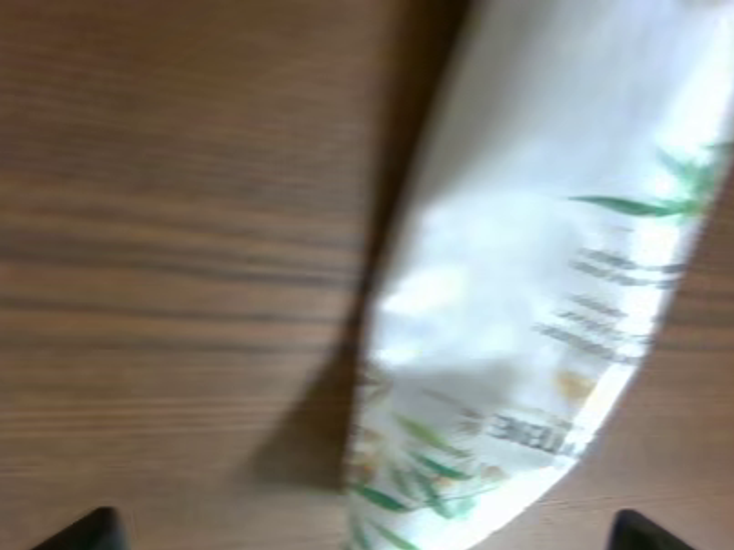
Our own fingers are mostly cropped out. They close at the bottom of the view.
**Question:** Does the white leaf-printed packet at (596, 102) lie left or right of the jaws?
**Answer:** Right, no doubt.

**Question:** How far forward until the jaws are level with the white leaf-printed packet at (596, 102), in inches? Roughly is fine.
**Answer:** It's 2 inches.

